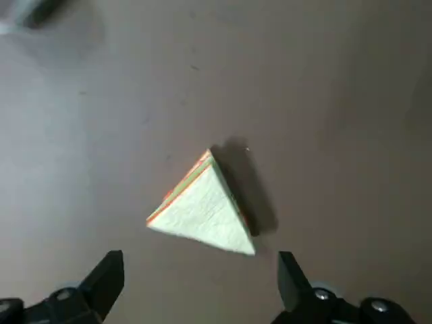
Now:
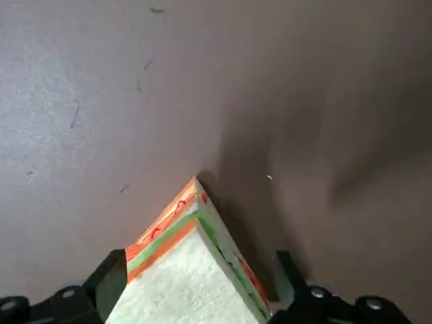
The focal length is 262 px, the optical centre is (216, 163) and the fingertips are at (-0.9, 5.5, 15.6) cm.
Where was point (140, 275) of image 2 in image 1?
[178, 197]
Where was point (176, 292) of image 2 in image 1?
[198, 206]
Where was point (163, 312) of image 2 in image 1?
[190, 221]
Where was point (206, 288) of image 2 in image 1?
[214, 202]
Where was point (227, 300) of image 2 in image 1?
[226, 212]
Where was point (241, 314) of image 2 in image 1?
[233, 222]
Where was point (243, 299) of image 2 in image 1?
[234, 211]
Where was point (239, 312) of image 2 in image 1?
[232, 220]
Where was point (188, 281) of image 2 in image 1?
[205, 198]
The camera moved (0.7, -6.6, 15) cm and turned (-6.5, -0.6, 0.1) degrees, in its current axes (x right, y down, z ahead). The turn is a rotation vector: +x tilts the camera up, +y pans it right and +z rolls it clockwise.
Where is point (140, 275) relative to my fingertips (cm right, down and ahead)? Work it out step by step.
Same point in image 1: (178, 197)
Lens distortion: small
Corrected for the turn = (178, 197) rotated by (6.5, 0.6, -0.1) degrees = (181, 167)
Shift in y = 167 − 275 = -108 px
Pixels from centre = 167 − 163 = 4 px
Depth = (focal length × move down − pixels from centre × move ahead) / shift = (262 × (-6.6) − 4 × 15) / (-108) = (-1729.2 − 60) / (-108) = -1789.2 / (-108) = 16.6 cm
Right of the camera = (x − centre x) × depth / focal length = (140 − 216) × 16.6 / 262 = -4.8 cm
Down from the camera = (y − centre y) × depth / focal length = (275 − 163) × 16.6 / 262 = 7.1 cm
Offset = (right, down, depth) − fingertips = (-4.8, 7.1, 16.6) − (-0.9, 5.5, 15.6) = (-3.9, 1.6, 1.0) cm
Between the fingers? maybe
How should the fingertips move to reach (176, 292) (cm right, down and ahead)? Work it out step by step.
Same point in image 1: (198, 206)
Lens distortion: small
Corrected for the turn = (198, 206) rotated by (6.5, 0.6, -0.1) degrees = (201, 176)
Shift in y = 176 − 292 = -116 px
Pixels from centre = 176 − 163 = 13 px
Depth = (focal length × move down − pixels from centre × move ahead) / shift = (262 × (-6.6) − 13 × 15) / (-116) = (-1729.2 − 195) / (-116) = -1924.2 / (-116) = 16.6 cm
Right of the camera = (x − centre x) × depth / focal length = (176 − 216) × 16.6 / 262 = -2.5 cm
Down from the camera = (y − centre y) × depth / focal length = (292 − 163) × 16.6 / 262 = 8.2 cm
Offset = (right, down, depth) − fingertips = (-2.5, 8.2, 16.6) − (-0.9, 5.5, 15.6) = (-1.6, 2.7, 1.0) cm
Between the fingers? no
